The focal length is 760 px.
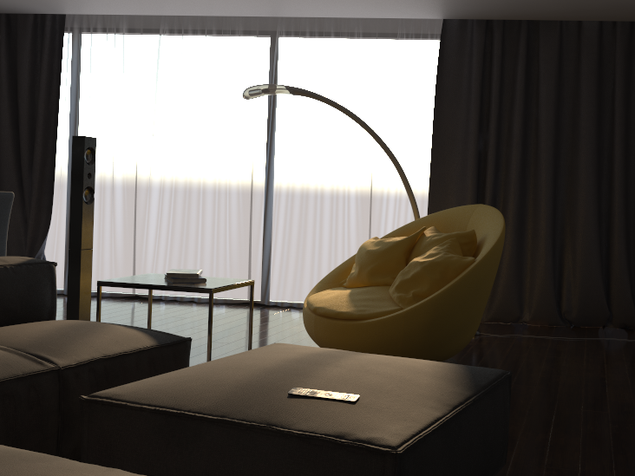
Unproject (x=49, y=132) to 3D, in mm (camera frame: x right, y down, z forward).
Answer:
(-2406, -972, 7411)

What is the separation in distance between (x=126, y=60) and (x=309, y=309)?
3716 mm

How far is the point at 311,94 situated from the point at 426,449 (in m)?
3.72

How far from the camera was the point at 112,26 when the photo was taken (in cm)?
735

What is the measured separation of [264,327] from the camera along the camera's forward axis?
236 inches

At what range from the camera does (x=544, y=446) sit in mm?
3118

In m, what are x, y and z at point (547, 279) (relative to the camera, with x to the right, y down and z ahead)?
(1.88, 0.35, 6.10)

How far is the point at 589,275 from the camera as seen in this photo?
6.02 m

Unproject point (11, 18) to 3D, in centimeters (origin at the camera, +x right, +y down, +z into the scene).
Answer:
(-275, -201, 744)

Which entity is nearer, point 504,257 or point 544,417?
point 544,417

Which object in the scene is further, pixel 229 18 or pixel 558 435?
pixel 229 18

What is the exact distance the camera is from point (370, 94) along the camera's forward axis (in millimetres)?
6745

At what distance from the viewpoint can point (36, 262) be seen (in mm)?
3757

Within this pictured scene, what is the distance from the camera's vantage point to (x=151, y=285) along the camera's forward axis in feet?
12.4

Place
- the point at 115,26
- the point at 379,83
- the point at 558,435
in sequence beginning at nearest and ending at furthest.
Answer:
the point at 558,435 < the point at 379,83 < the point at 115,26

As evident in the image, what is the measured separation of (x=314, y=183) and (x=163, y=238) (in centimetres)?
150

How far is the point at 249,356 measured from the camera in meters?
2.82

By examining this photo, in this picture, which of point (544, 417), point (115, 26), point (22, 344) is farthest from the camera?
point (115, 26)

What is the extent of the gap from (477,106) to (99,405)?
4469 mm

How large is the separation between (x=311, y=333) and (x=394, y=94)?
9.22 ft

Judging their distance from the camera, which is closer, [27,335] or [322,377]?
[322,377]

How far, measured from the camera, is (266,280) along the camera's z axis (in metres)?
7.09

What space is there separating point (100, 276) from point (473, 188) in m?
3.58
